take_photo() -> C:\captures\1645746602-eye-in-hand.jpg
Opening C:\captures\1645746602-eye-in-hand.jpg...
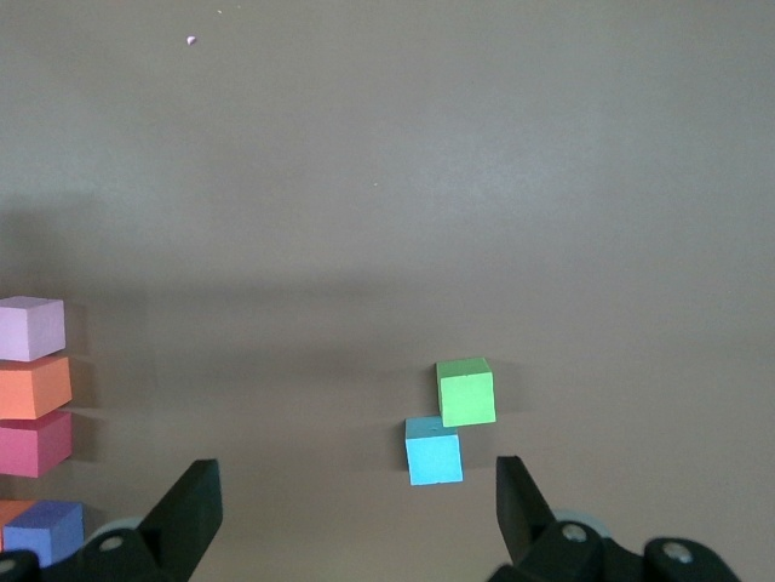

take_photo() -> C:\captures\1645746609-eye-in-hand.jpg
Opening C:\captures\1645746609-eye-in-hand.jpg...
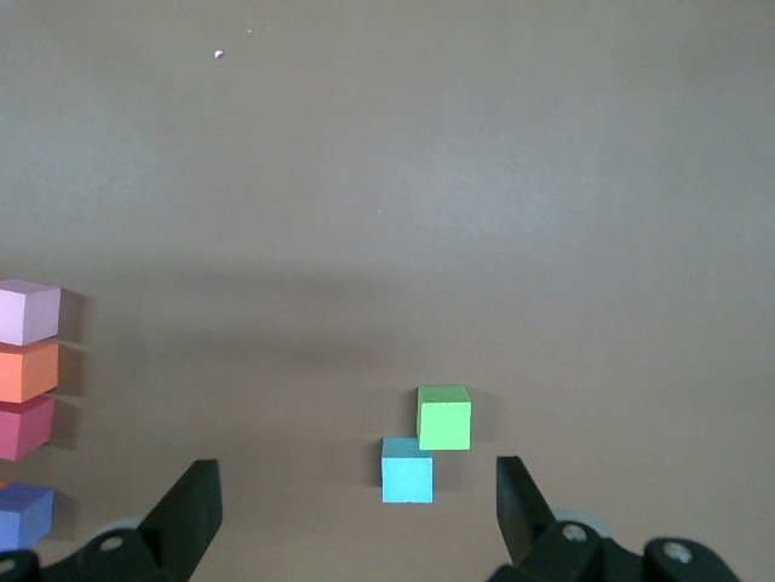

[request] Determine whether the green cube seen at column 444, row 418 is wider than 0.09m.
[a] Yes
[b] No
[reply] [b]
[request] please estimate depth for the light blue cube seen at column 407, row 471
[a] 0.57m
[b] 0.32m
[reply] [a]
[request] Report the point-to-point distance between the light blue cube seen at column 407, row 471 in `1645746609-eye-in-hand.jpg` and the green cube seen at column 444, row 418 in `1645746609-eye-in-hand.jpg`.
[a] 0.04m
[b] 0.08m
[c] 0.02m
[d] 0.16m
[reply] [b]
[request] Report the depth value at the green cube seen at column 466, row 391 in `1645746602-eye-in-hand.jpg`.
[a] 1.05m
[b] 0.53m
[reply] [b]
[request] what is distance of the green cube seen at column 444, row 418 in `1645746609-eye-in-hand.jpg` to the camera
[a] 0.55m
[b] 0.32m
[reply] [a]
